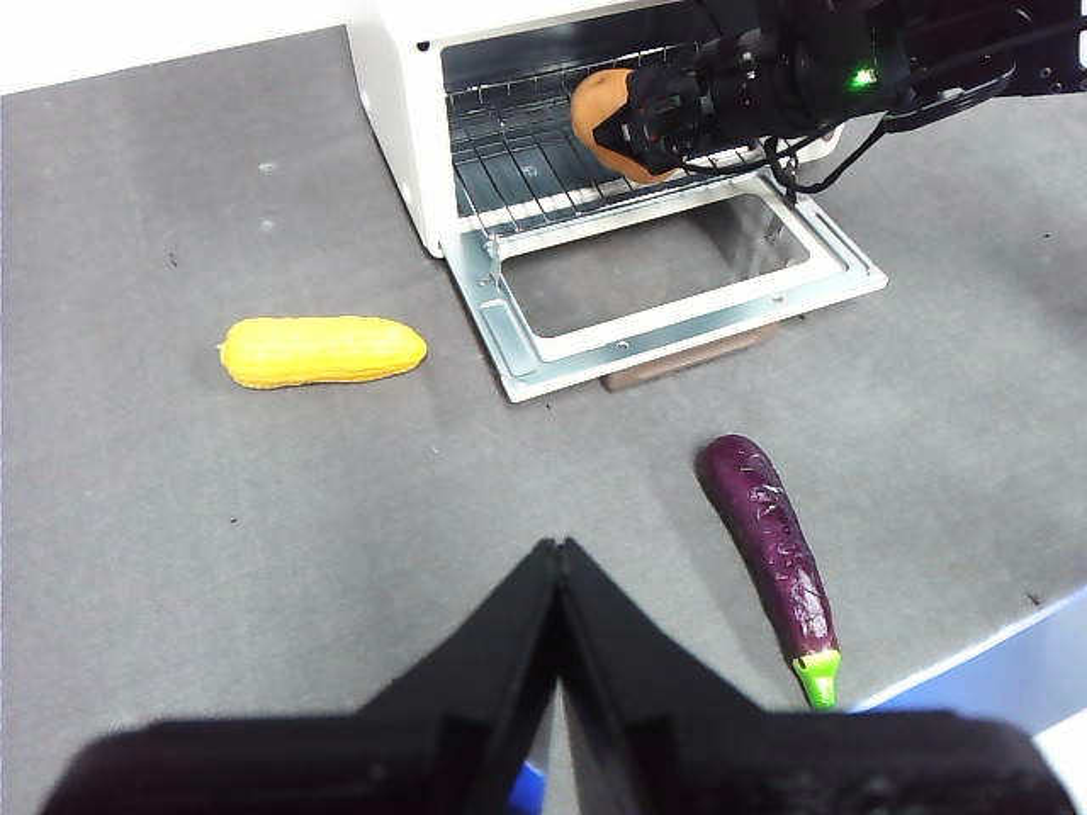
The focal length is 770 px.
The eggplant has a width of 37 millimetres.
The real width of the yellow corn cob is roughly 43 millimetres.
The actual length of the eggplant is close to 154 millimetres.
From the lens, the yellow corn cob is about 515 millimetres away.
